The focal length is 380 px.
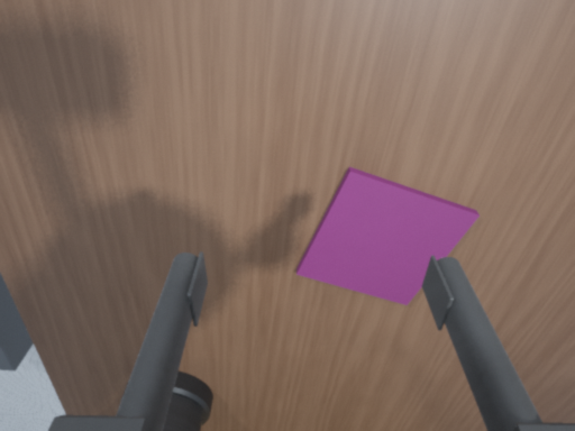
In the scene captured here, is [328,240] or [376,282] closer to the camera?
[328,240]

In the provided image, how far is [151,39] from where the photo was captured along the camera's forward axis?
0.656 feet

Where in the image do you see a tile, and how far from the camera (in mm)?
(382, 237), 265 mm

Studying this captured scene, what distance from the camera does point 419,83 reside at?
0.210m

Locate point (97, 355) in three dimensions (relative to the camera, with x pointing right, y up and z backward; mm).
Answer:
(-182, -133, -363)

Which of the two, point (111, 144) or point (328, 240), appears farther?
point (328, 240)

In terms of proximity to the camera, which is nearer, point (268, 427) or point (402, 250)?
point (402, 250)

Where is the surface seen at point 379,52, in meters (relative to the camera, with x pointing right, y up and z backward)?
(0.048, 0.086, -0.201)

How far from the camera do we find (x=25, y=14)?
19.4 cm

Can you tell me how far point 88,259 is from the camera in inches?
11.49

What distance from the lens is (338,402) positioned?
40.3cm

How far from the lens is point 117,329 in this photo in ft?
1.116

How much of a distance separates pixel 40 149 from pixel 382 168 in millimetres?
215

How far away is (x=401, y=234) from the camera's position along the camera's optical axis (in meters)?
0.263

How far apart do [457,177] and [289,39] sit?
0.443 ft

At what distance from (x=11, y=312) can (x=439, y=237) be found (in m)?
1.512

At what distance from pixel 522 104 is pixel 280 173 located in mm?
145

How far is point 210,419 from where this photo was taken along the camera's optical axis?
0.429 metres
